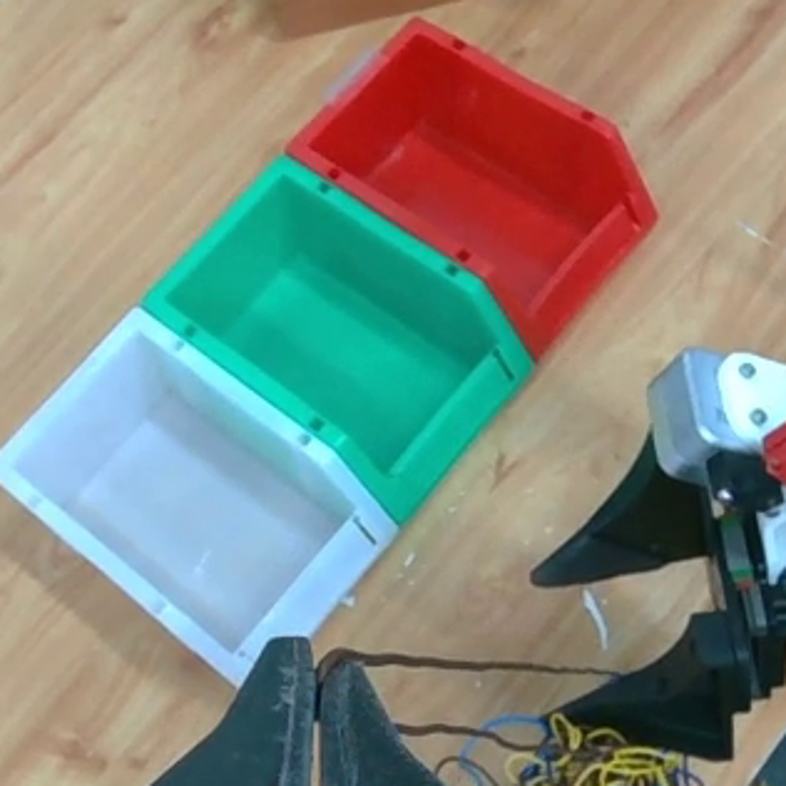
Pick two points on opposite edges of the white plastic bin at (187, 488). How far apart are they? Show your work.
Physical size ≈ 18.4 cm
Edge pixels: (64, 382), (329, 608)
Apparent size = √((329 − 64)² + (608 − 382)²) = 348 px
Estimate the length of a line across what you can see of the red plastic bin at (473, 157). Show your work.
Physical size ≈ 18.1 cm
Edge pixels: (367, 69), (610, 271)
Apparent size = √((610 − 367)² + (271 − 69)²) = 316 px
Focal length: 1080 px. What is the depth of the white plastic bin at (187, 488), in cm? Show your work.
Depth = focal length × physical size ÷ apparent size = 1080 × 18.4 ÷ 348 = 57.1 cm
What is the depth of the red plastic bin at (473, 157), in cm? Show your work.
Depth = focal length × physical size ÷ apparent size = 1080 × 18.1 ÷ 316 = 61.9 cm
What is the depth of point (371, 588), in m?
0.601
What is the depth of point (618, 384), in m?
0.624
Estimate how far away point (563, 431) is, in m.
0.618
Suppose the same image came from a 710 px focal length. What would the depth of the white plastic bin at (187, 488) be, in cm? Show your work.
Depth = focal length × physical size ÷ apparent size = 710 × 18.4 ÷ 348 = 37.5 cm
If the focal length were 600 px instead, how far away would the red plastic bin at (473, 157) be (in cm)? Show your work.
Depth = focal length × physical size ÷ apparent size = 600 × 18.1 ÷ 316 = 34.4 cm
